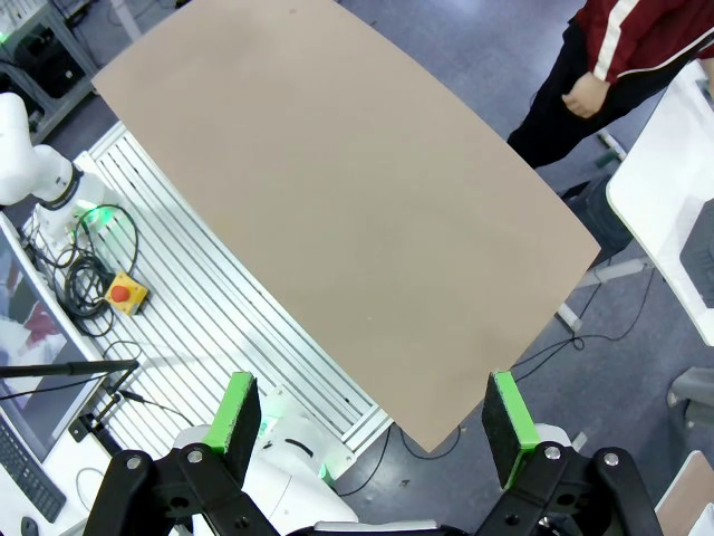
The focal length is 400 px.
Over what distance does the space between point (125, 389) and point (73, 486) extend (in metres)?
0.315

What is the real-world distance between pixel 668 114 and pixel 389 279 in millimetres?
1052

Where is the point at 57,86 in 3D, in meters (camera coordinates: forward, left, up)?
(1.531, 1.582, 0.996)

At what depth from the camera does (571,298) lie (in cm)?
173.3

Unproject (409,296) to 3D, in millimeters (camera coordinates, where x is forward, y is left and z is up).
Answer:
(773, -99, -39)

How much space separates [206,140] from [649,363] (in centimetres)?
220.3

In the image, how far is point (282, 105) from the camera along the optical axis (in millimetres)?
816

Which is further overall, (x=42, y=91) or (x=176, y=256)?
(x=42, y=91)

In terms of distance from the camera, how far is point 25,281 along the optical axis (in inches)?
31.17

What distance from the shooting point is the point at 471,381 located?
0.755 meters

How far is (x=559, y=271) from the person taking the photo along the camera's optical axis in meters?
0.804

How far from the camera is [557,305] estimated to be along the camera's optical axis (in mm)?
791

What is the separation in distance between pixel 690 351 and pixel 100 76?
2.885 m

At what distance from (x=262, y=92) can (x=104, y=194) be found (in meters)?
0.489

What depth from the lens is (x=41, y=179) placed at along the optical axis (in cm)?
64.1

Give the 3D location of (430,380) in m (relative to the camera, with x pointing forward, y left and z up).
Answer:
(0.751, -0.138, -0.199)

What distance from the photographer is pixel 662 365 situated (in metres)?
1.707

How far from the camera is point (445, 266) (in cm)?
78.6

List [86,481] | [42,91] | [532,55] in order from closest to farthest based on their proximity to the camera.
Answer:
[86,481] < [42,91] < [532,55]

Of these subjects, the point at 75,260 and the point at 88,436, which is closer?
the point at 88,436

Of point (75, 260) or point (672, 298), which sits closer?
point (75, 260)

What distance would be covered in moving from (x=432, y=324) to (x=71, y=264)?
2.894 feet

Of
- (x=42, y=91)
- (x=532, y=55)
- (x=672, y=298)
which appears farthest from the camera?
(x=532, y=55)
